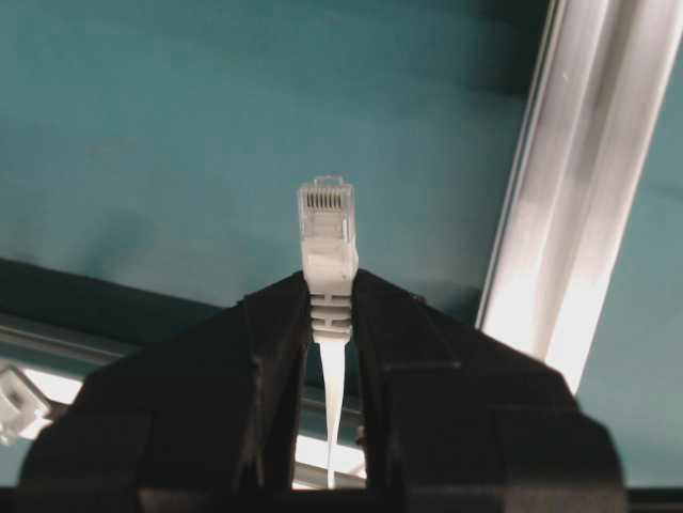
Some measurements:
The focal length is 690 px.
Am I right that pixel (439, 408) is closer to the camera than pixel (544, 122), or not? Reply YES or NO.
YES
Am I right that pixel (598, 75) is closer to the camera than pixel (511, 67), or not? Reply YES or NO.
YES
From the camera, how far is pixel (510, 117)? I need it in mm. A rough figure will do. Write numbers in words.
two hundred eight millimetres
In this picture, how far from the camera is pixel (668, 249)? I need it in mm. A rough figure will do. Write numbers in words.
two hundred eleven millimetres
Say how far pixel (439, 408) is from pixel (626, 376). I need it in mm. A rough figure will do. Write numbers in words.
one hundred sixty-seven millimetres
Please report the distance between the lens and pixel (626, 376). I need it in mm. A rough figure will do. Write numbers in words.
two hundred twenty-five millimetres
